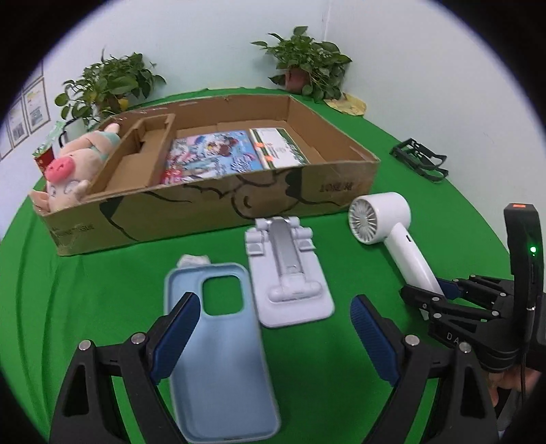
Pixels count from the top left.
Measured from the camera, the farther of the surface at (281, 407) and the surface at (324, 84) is the surface at (324, 84).
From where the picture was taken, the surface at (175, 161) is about 22 cm away.
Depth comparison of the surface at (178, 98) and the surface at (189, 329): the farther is the surface at (178, 98).
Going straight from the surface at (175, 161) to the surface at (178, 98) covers 72 cm.
